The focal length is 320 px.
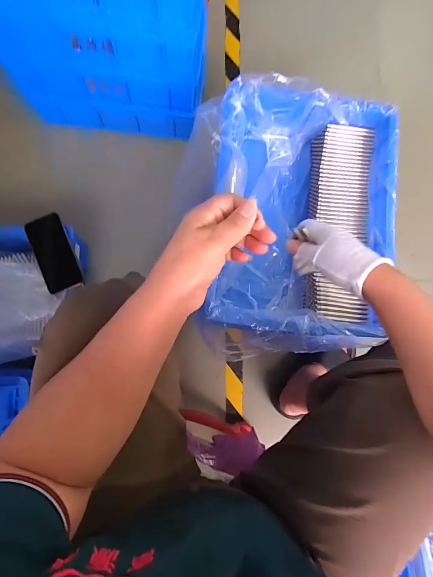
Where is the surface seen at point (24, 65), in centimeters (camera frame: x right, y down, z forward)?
(-39.0, -45.3, 65.7)

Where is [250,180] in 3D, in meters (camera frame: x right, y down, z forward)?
(0.067, -0.211, 0.630)

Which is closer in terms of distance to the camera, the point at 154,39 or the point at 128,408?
the point at 128,408

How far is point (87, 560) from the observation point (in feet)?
0.678

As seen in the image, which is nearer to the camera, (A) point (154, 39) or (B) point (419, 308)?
(B) point (419, 308)

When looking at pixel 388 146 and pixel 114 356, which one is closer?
pixel 114 356

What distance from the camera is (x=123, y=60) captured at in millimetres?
634

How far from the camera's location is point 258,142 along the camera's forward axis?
2.089 feet

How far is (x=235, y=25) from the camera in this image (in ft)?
2.959

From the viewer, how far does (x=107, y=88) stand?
70.8 centimetres

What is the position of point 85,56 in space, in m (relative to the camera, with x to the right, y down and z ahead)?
(-0.253, -0.449, 0.625)

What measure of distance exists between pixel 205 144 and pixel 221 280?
9.20 inches

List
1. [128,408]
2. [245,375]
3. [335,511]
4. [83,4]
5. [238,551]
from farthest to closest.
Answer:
1. [245,375]
2. [83,4]
3. [335,511]
4. [128,408]
5. [238,551]

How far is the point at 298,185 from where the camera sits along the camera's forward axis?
0.650 m

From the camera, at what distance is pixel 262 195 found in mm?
630

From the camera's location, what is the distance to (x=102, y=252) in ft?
3.123

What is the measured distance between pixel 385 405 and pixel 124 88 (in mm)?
774

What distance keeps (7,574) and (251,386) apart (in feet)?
2.109

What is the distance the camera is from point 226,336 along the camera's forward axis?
31.19 inches

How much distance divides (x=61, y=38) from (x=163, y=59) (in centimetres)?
18.5

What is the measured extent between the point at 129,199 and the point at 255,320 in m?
0.695

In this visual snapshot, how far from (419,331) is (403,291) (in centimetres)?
4.2

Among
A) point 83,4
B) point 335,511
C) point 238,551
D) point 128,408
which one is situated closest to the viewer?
point 238,551
